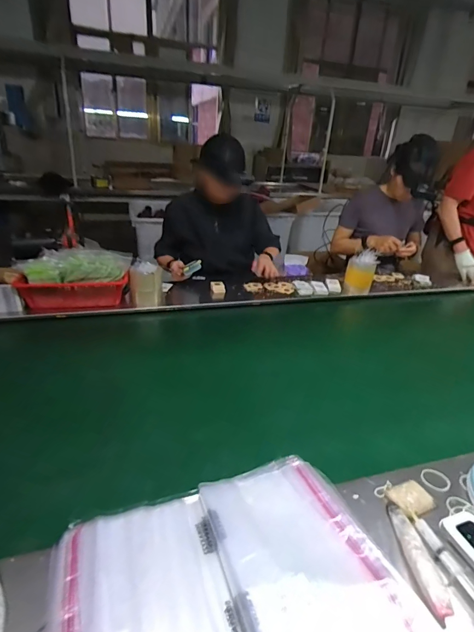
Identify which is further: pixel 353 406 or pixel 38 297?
pixel 38 297

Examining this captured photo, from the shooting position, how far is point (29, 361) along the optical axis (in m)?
1.41

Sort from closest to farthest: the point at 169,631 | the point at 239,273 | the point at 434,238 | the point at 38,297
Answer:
the point at 169,631 → the point at 38,297 → the point at 239,273 → the point at 434,238

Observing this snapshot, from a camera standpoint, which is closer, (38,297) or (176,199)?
(38,297)

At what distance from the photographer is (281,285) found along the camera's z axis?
151.0 cm

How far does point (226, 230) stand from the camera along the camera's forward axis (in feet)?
5.13

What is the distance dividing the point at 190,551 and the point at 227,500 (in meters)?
0.09

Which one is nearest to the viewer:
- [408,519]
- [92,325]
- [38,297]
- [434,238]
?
[408,519]

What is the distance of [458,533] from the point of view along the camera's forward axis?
21.40 inches

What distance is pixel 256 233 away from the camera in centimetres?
159.3

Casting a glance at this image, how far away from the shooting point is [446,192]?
174.8 centimetres

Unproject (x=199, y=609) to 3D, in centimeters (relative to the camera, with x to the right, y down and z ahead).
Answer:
(-4.6, 35.8, 44.6)

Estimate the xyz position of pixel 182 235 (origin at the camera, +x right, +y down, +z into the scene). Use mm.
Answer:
(-234, -347, 1572)

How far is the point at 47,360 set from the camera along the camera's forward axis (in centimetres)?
146.1

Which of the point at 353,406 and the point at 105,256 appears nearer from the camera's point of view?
the point at 353,406

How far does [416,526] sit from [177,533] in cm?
36.3

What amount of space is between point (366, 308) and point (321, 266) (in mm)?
761

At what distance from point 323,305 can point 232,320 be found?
0.35m

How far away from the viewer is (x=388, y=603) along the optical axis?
0.44m

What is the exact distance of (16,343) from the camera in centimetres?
132.9

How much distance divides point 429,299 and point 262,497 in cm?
134.7

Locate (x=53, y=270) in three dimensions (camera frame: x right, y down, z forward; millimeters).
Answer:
(-575, -141, 1146)

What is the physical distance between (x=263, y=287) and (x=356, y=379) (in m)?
0.73
